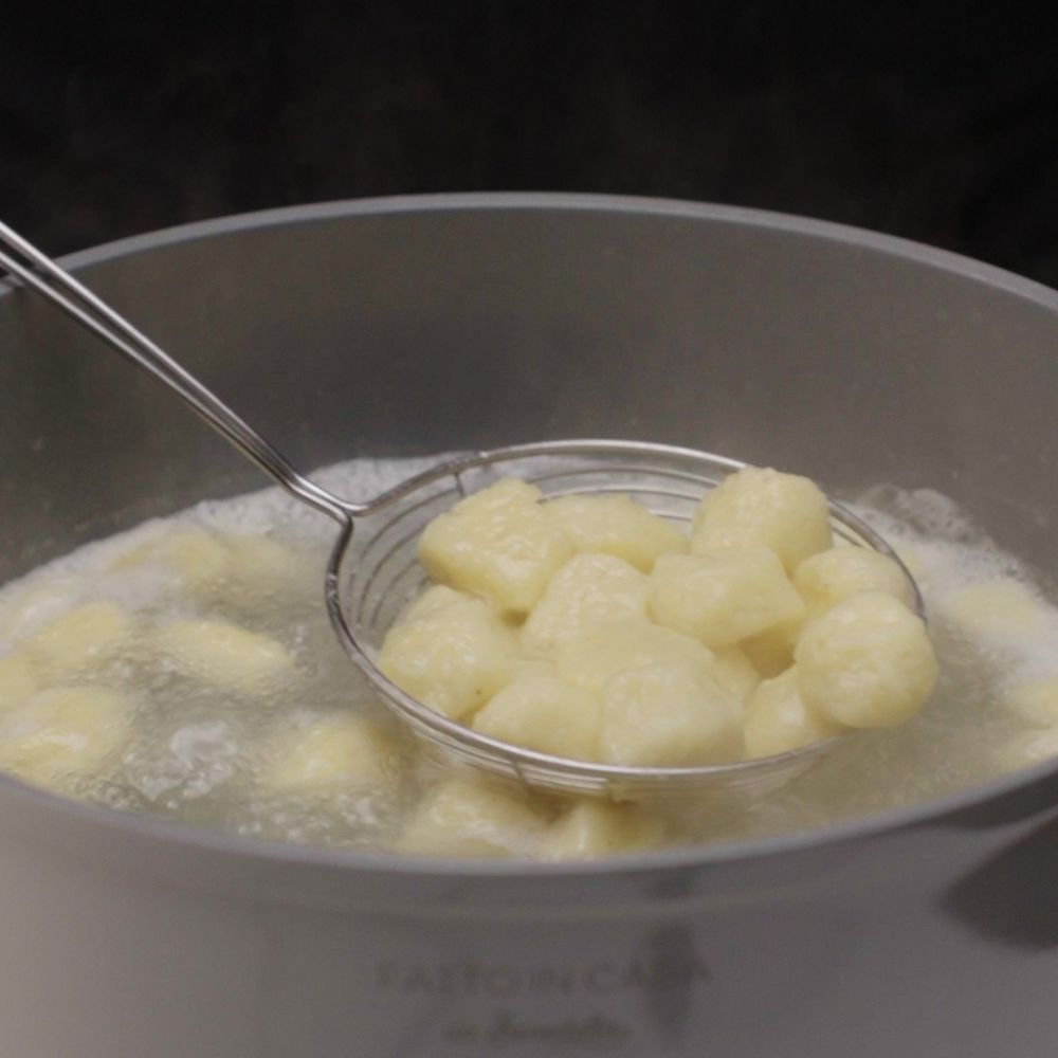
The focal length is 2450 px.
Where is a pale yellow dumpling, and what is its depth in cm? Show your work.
Position in the image: (496, 546)
Edges: (419, 545), (572, 547)
Span in the image = √((572 − 419)² + (547 − 545)²) = 153 px
Actual span ≈ 3.0 cm
Depth = focal length × actual span / span in the image = 2450 × 3.0 / 153 = 48.0 cm
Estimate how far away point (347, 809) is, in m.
0.44
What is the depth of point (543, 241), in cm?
54.1
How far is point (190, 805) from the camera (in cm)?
44.5
